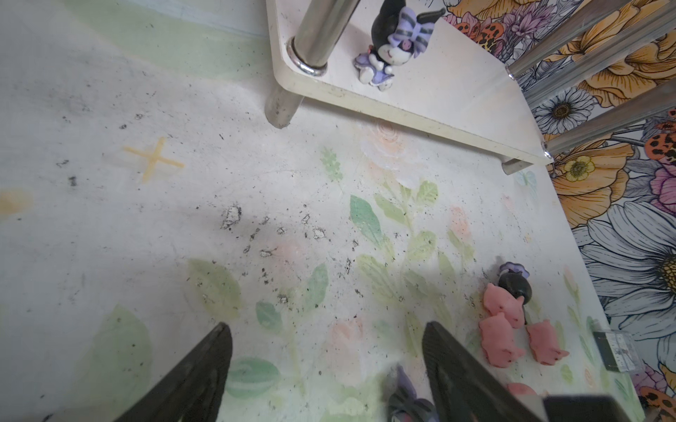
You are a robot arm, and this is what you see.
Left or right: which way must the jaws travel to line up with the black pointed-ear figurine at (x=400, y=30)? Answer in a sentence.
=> Horizontally, the black pointed-ear figurine at (x=400, y=30) is offset from the gripper to the right.
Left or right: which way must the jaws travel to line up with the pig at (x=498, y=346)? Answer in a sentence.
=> Horizontally, the pig at (x=498, y=346) is offset from the gripper to the right.
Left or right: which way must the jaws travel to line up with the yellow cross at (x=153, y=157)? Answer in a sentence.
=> Horizontally, the yellow cross at (x=153, y=157) is offset from the gripper to the left.
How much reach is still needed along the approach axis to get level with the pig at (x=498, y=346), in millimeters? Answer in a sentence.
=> The axial distance from the jaws to the pig at (x=498, y=346) is 94mm.
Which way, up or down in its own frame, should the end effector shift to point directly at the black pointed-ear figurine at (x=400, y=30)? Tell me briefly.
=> Move up.
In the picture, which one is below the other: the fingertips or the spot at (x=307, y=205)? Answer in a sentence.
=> The fingertips appear below the spot at (x=307, y=205) in the picture.
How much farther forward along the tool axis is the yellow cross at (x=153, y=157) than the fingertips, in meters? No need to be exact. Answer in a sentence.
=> Looking down the gripper's axis, the fingertips are behind the yellow cross at (x=153, y=157) by 0.09m.
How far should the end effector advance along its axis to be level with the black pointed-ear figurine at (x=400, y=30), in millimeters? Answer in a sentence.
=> Only counting the approach direction, the black pointed-ear figurine at (x=400, y=30) is forward of the fingertip plane by 121mm.
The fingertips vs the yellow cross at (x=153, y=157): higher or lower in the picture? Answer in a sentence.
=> In the picture, the fingertips appear lower than the yellow cross at (x=153, y=157).
